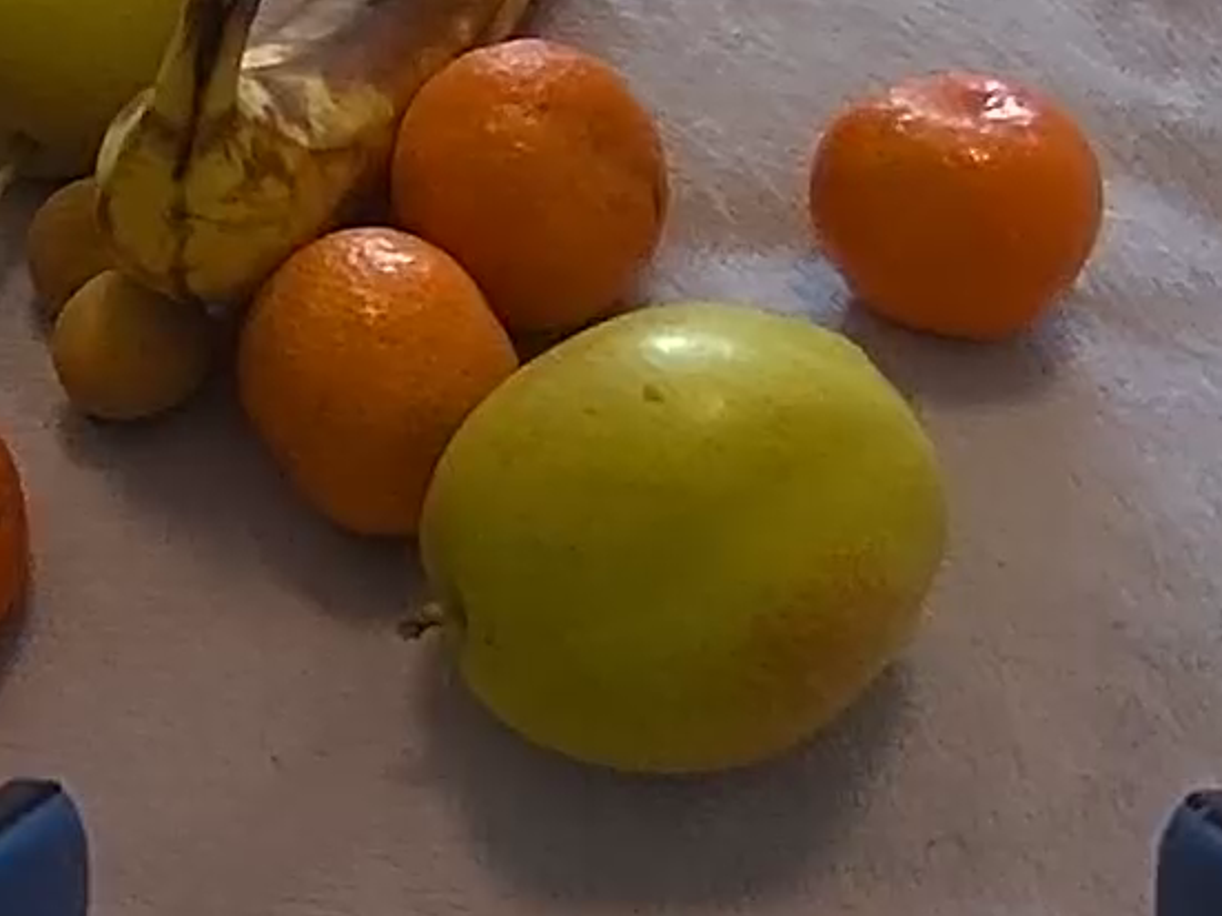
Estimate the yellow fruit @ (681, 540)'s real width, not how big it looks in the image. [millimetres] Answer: Approximately 69 millimetres.
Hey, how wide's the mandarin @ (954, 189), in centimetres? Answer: The mandarin @ (954, 189): about 4.9 centimetres.
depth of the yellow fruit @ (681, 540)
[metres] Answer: 0.206 metres or so.
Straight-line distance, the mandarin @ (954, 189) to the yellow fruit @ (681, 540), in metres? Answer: Somewhere around 0.090 metres.
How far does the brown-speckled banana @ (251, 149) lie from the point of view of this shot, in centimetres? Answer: 23.5 centimetres, roughly.
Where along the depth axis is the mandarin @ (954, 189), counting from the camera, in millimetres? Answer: Roughly 263 millimetres.
